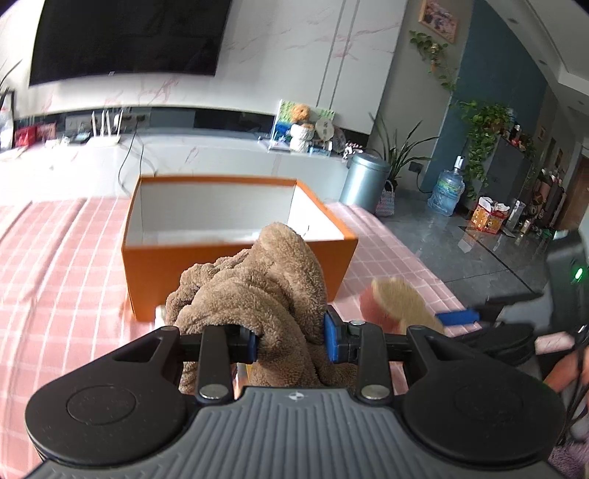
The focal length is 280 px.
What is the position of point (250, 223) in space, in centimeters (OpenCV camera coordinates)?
(-8.7, -4.4, 52.3)

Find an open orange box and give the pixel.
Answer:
(211,254)

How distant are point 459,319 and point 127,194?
5.205ft

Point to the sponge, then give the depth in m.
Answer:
(396, 300), 0.263 m

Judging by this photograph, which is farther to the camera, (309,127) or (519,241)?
(519,241)

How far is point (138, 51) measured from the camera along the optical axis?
1008 mm

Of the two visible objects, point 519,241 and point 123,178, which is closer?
point 123,178

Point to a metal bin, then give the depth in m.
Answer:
[364, 182], 1.569 m

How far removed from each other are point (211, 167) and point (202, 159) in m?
0.069

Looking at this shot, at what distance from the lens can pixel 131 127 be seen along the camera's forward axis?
50.77 inches

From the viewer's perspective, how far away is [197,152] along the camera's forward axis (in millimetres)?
1343

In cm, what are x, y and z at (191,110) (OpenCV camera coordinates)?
(-62.4, -81.0, 142.1)

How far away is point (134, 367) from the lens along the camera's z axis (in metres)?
0.063

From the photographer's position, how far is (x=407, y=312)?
25.4cm

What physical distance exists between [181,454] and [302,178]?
168.2cm

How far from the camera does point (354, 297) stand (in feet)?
1.442

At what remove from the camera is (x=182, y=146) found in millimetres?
1300

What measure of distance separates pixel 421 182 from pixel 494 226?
3.148 feet

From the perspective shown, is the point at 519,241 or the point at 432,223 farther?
the point at 519,241

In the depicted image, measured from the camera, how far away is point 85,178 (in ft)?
3.789
